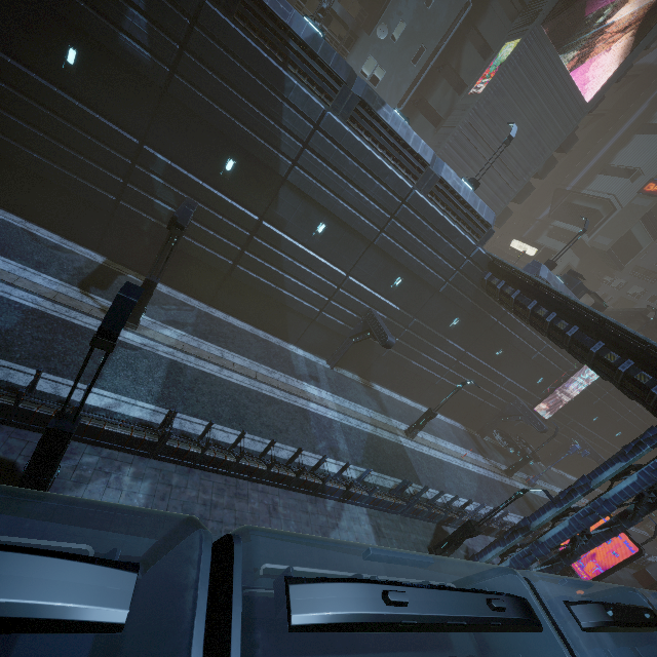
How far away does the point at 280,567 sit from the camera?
6070 millimetres

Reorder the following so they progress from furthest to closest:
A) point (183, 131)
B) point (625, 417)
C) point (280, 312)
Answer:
point (625, 417)
point (280, 312)
point (183, 131)

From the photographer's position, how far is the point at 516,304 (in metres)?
19.2

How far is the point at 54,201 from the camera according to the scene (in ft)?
49.7

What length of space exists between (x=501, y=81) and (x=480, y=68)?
3.23 m

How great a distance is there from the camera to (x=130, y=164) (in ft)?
49.0

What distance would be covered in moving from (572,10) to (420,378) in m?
109

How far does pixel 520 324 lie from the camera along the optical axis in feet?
81.9

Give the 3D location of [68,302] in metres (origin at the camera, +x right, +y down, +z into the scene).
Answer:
(-10.20, -1.03, 12.88)

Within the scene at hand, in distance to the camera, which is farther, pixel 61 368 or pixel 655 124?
pixel 655 124

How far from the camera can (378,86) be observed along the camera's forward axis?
25828 millimetres

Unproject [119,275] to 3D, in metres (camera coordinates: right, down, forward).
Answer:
(-10.35, -2.62, 16.28)

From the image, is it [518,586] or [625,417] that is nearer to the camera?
[518,586]

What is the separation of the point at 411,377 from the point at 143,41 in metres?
24.2

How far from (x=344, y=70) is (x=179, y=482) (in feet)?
59.8

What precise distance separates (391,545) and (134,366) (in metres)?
12.3

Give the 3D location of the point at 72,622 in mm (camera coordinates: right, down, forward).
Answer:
(-2338, 2684, 2998)

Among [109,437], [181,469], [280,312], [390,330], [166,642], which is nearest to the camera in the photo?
[166,642]

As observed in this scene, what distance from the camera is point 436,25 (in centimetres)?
2453

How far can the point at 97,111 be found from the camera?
45.8 feet

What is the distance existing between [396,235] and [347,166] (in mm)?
4801

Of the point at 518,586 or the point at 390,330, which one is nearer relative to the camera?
the point at 518,586

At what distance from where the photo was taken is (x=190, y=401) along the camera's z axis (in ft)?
41.8
